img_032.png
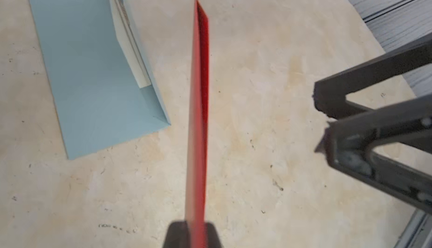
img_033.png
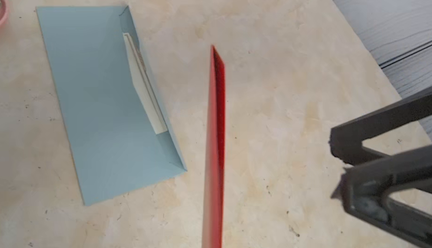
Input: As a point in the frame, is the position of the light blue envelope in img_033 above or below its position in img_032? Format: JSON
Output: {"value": "below"}
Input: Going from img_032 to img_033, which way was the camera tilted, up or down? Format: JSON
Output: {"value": "up"}
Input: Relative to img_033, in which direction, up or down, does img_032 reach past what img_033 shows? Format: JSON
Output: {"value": "down"}
